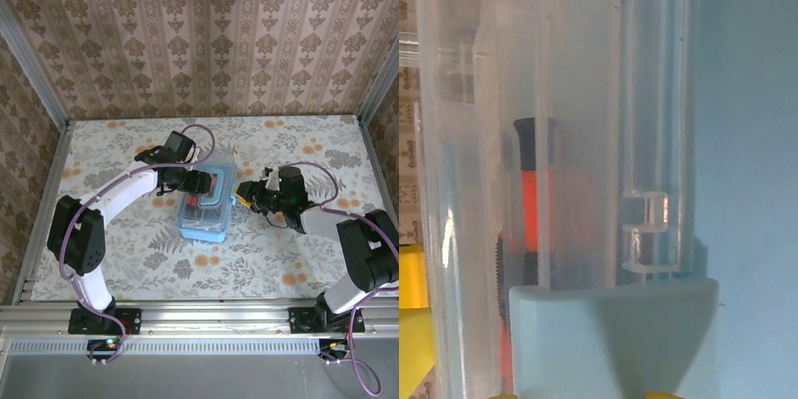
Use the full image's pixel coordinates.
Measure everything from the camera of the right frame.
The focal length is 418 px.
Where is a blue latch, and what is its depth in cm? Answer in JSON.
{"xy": [601, 363], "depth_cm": 8.9}
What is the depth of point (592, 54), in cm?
9.6
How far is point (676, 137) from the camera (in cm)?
10.6
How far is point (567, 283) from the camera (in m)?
0.10
